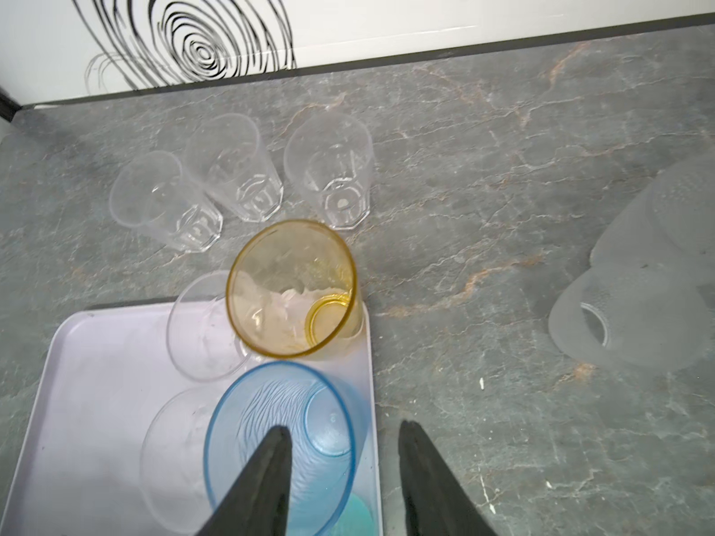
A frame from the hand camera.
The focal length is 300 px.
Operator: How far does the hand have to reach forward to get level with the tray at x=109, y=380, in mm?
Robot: 190
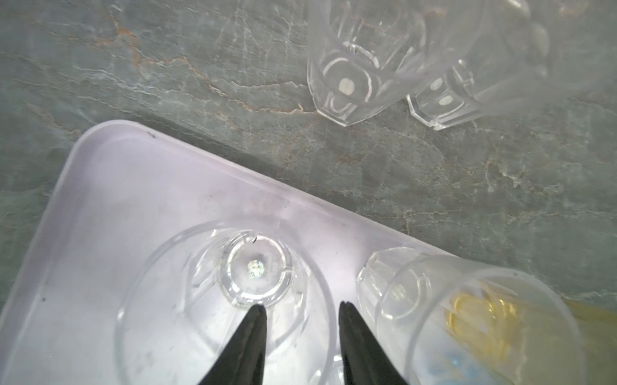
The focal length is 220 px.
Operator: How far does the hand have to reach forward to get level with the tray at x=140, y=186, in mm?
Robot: 90
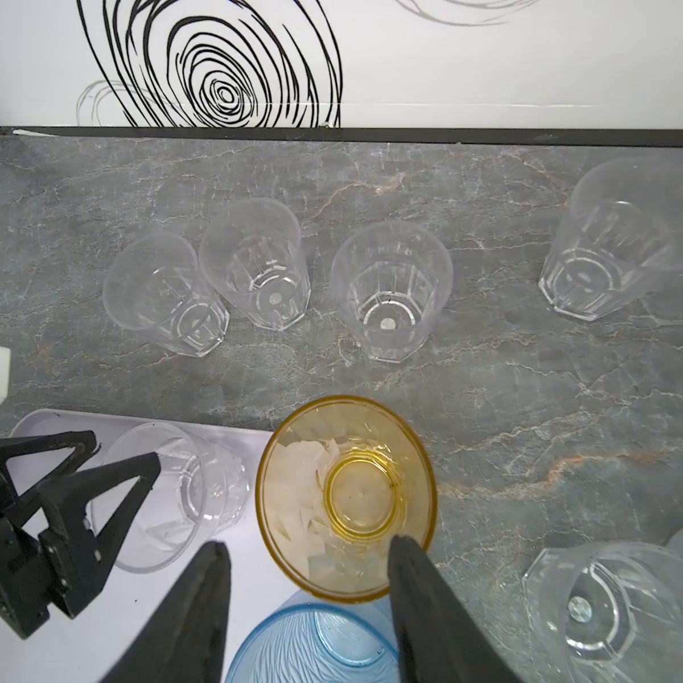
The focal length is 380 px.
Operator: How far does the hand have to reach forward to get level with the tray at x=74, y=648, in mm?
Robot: 109
